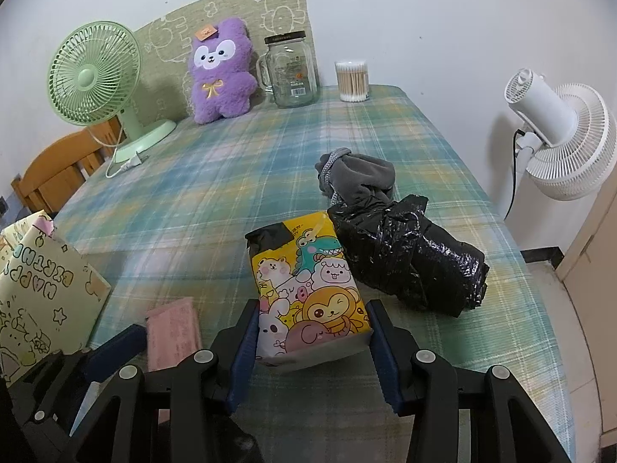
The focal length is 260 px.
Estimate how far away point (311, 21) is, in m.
0.390
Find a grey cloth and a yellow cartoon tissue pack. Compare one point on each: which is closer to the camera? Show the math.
Grey cloth: at (352, 176), depth ≈ 18.0 cm
Yellow cartoon tissue pack: at (315, 320), depth ≈ 10.3 cm
Comparison: 10.3 < 18.0
Answer: yellow cartoon tissue pack
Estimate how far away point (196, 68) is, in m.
0.393
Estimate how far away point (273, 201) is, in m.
0.229
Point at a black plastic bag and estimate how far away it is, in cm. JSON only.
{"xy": [399, 253], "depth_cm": 13.1}
